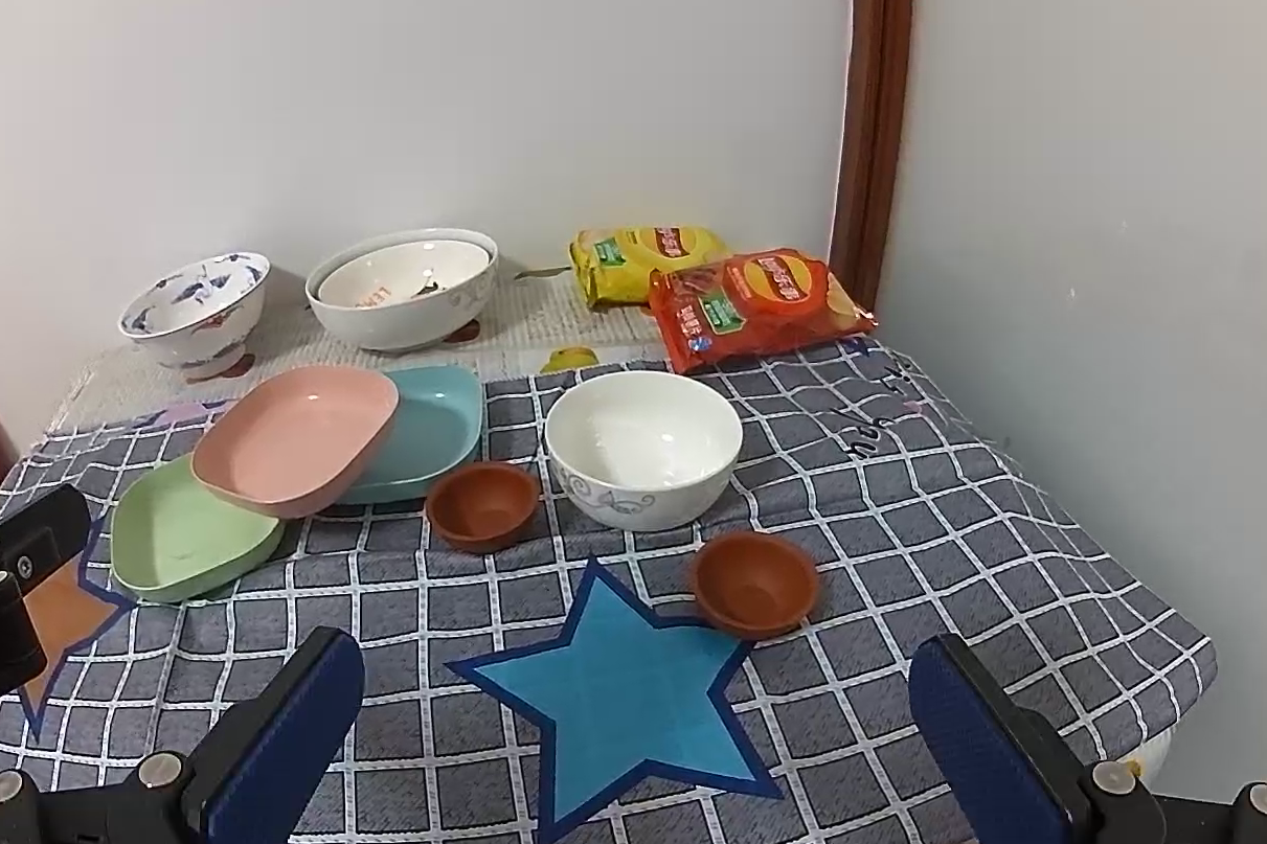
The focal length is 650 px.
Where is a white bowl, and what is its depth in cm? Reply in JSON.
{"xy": [645, 449], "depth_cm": 44.1}
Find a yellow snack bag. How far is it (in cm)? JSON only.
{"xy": [615, 265], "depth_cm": 61.5}
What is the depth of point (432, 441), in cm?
47.0
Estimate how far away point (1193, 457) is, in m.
0.357
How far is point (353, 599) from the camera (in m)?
0.355
